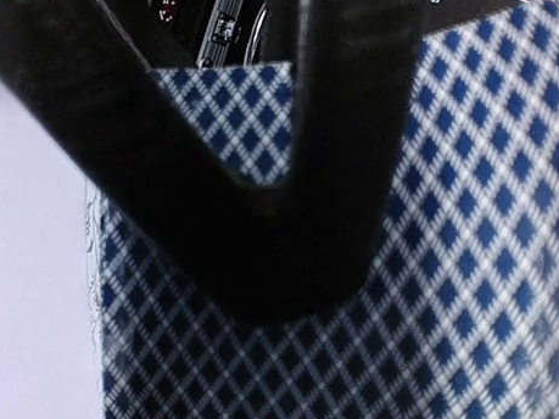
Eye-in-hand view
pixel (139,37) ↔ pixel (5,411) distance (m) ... 0.566
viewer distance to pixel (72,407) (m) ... 0.512
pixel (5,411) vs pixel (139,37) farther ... pixel (5,411)
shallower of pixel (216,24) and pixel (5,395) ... pixel (216,24)
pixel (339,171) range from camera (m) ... 0.041
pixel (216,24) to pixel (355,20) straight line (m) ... 0.350
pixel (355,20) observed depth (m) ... 0.034
